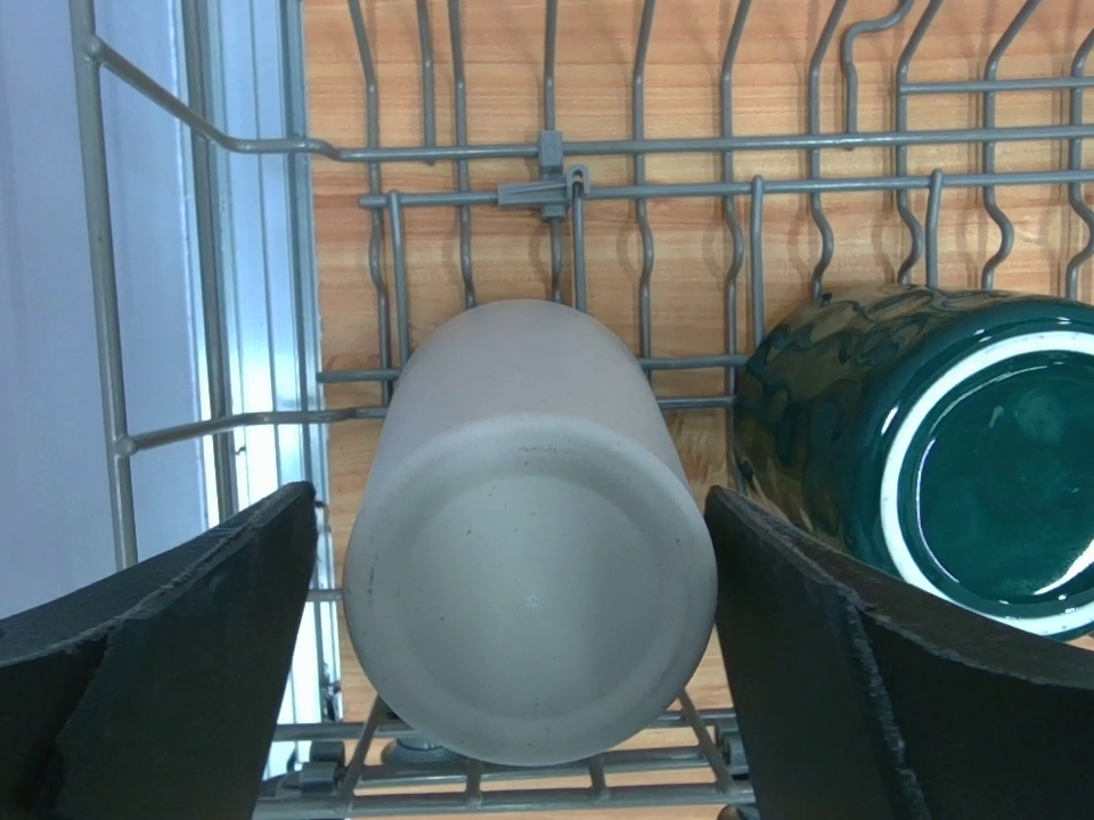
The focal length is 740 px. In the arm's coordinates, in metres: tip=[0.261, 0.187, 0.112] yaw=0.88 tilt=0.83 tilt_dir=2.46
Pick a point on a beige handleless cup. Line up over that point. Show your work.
Beige handleless cup: at (527, 565)
Where the gripper would land: (509, 511)
Error right in the picture ≈ 0.003 m
Error up in the picture ≈ -0.002 m
Picture right, in the arm's axes = (cos(yaw), sin(yaw)) = (cos(0.88), sin(0.88)) = (0.637, 0.771)
Picture up, in the arm's axes = (-sin(yaw), cos(yaw)) = (-0.771, 0.637)
Move = error right × picture right + error up × picture up = 0.003 × (0.637, 0.771) + (-0.002) × (-0.771, 0.637) = (0.003, 0.001) m
Goal = tip + move = (0.261, 0.187) + (0.003, 0.001) = (0.264, 0.188) m
Distance to move = √(0.003² + 0.001²) = 0.003 m
Lined up to begin with (within 0.02 m)? 0.003 < 0.02, so yes
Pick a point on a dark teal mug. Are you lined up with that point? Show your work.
Dark teal mug: at (1006, 461)
Where the gripper would land: (509, 511)
Error right in the picture ≈ 0.107 m
Error up in the picture ≈ 0.010 m
Picture right, in the arm's axes = (cos(yaw), sin(yaw)) = (cos(0.88), sin(0.88)) = (0.637, 0.771)
Picture up, in the arm's axes = (-sin(yaw), cos(yaw)) = (-0.771, 0.637)
Move = error right × picture right + error up × picture up = 0.107 × (0.637, 0.771) + 0.010 × (-0.771, 0.637) = (0.060, 0.089) m
Goal = tip + move = (0.261, 0.187) + (0.060, 0.089) = (0.321, 0.276) m
Distance to move = √(0.060² + 0.089²) = 0.107 m
Lined up (within 0.02 m)? 0.107 ≥ 0.02, so no
